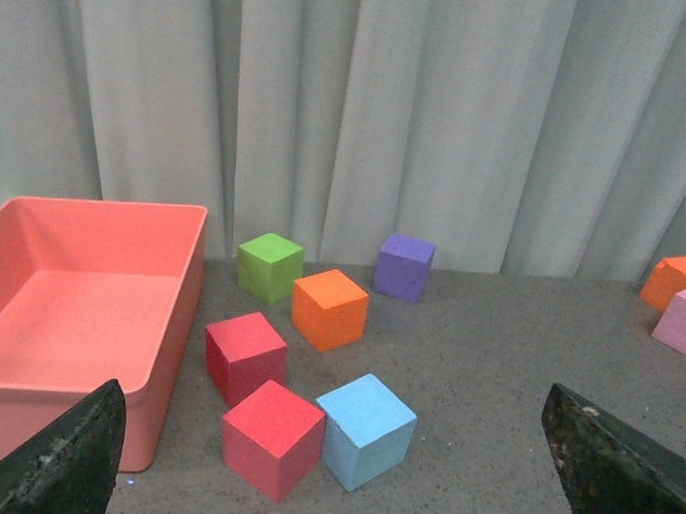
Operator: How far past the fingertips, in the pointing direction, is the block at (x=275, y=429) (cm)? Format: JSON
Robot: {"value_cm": 20.9}
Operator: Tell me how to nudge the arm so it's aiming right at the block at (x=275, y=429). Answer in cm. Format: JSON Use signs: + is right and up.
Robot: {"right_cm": -1.7, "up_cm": -20.8}
